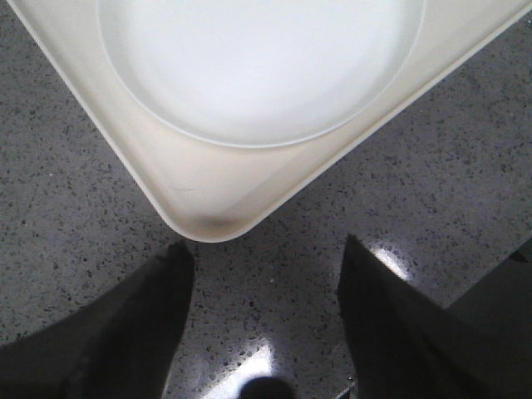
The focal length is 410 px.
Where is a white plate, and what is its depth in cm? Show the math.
Position in the image: (235, 72)
Endpoints: (117, 73), (397, 73)
Span in pixels = 397 − 117 = 280 px
Real span ≈ 15.9 cm
Distance = focal length × real span ÷ span in pixels = 410 × 15.9 ÷ 280 = 23.3 cm
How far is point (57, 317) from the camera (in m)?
0.225
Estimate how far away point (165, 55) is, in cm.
25.0
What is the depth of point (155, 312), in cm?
9.7
